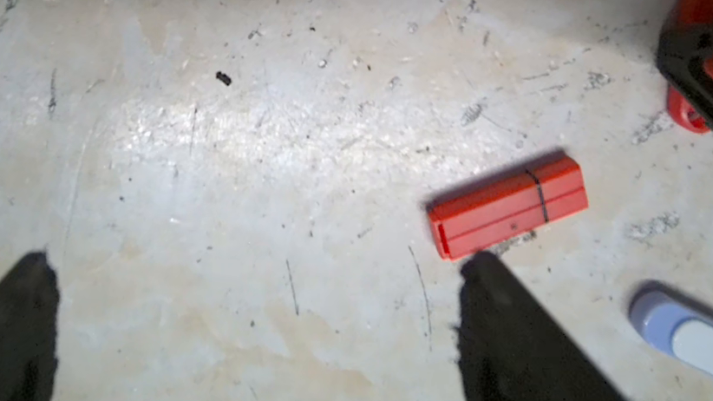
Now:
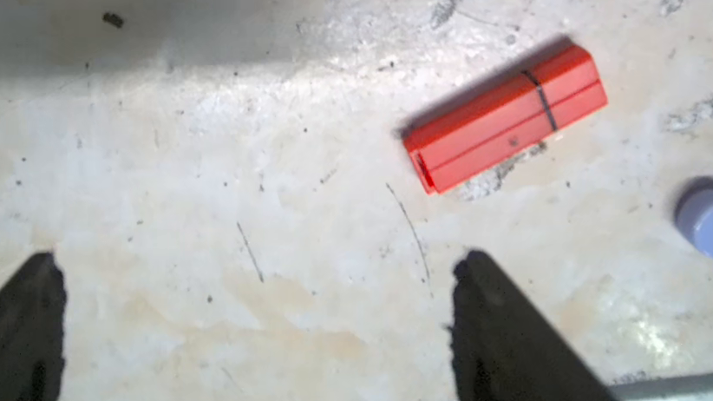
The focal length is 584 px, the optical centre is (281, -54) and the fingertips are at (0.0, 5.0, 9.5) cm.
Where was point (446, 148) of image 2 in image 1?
[461, 223]
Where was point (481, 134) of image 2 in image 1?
[490, 216]
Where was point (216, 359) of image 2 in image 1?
[247, 379]
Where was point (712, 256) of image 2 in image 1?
[656, 348]
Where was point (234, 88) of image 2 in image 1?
[305, 148]
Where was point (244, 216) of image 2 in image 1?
[292, 256]
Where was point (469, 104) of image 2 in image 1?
[482, 190]
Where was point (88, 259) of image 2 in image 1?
[161, 273]
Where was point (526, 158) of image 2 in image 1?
[519, 242]
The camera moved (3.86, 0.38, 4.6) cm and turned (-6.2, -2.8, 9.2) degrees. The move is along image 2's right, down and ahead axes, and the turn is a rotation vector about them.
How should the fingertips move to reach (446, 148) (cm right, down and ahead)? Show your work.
Match in image 1: (461, 223)
Lens distortion: small
Corrected for the turn = (461, 223) rotated by (6.2, 2.8, -9.2) degrees = (521, 120)
Parallax in x = 521 - 446 = 75 px
Pixels from centre = 521 - 281 = 240 px
Depth = (focal length * move right - pixels from centre * move ahead) / parallax = (584 * 3.86 - 240 * 4.6) / 75 = (2254.24 - 1104) / 75 = 1150.24 / 75 = 15.3 cm
Right of the camera ≈ 4.3 cm
Down from the camera ≈ 5.0 cm
Offset = (right, down, depth) - fingertips = (4.3, 5.0, 15.3) - (0.0, 5.0, 9.5) = (4.3, 0.0, 5.8) cm
Would the fingertips close on that exact spot? no
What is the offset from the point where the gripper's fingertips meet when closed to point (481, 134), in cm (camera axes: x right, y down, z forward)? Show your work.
Match in image 1: (490, 216)
Lens distortion: small
Corrected for the turn = (490, 216) rotated by (6.2, 2.8, -9.2) degrees = (549, 110)
Parallax in x = 549 - 481 = 68 px
Pixels from centre = 549 - 281 = 268 px
Depth = (focal length * move right - pixels from centre * move ahead) / parallax = (584 * 3.86 - 268 * 4.6) / 68 = (2254.24 - 1232.8) / 68 = 1021.44 / 68 = 15.0 cm
Right of the camera ≈ 5.2 cm
Down from the camera ≈ 4.5 cm
Offset = (right, down, depth) - fingertips = (5.2, 4.5, 15.0) - (0.0, 5.0, 9.5) = (5.2, -0.5, 5.5) cm
Would the fingertips close on that exact spot? no
